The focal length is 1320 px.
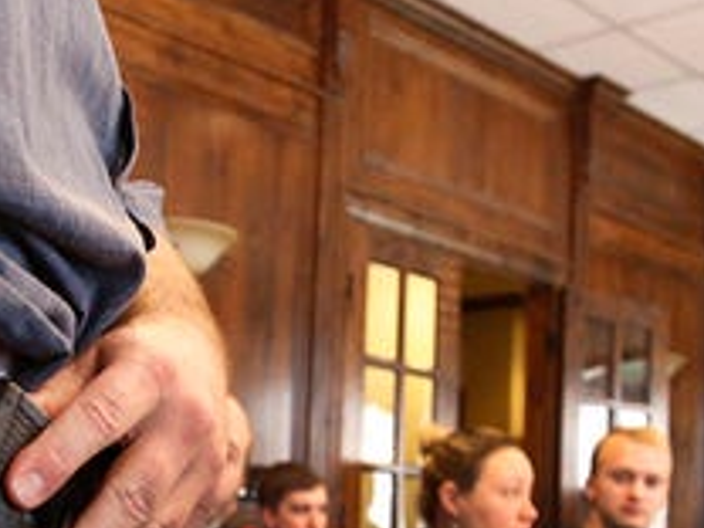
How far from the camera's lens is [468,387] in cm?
786

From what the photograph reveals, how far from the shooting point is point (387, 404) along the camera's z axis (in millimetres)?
4852

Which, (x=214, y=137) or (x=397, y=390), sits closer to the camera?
(x=214, y=137)

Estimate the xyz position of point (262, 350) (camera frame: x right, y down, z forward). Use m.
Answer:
(-0.29, 0.28, 4.25)

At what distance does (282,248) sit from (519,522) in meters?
1.53

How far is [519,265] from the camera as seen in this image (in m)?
5.62

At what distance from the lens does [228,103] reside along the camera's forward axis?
4.21 m

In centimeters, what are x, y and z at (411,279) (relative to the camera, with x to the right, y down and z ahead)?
(20, 6, 501)

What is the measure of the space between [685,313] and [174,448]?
21.1 ft

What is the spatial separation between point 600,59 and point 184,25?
222cm

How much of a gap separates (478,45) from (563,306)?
1.20m

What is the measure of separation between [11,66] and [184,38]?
354 cm

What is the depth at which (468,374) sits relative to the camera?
780 cm

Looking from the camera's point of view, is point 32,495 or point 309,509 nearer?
point 32,495

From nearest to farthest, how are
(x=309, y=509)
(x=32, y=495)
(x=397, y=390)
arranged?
(x=32, y=495) < (x=309, y=509) < (x=397, y=390)

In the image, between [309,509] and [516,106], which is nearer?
[309,509]

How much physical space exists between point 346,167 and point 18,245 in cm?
409

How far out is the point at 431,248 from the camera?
5.13 meters

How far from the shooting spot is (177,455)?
0.60 meters

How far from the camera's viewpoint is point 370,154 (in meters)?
4.81

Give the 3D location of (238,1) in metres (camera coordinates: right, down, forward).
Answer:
(-0.37, -0.84, 4.29)

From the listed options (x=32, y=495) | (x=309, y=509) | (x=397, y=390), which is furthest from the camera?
(x=397, y=390)

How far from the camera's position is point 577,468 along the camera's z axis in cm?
578
